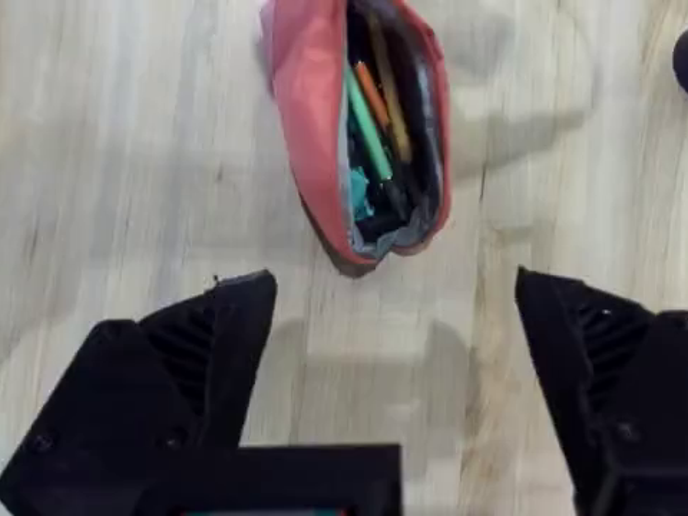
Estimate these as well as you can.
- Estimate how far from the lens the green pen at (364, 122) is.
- 386 mm
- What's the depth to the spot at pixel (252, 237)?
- 416 mm
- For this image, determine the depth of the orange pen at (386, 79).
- 384 mm
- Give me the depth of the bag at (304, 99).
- 343 mm
